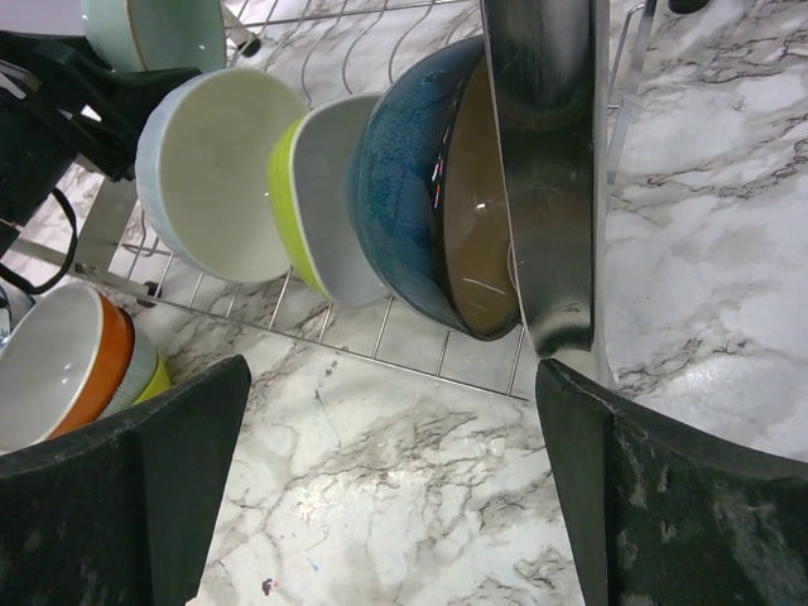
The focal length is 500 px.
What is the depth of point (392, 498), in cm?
29.0
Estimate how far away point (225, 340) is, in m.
0.384
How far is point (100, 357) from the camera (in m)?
0.302
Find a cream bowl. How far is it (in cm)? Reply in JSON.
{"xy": [208, 138], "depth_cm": 26.4}
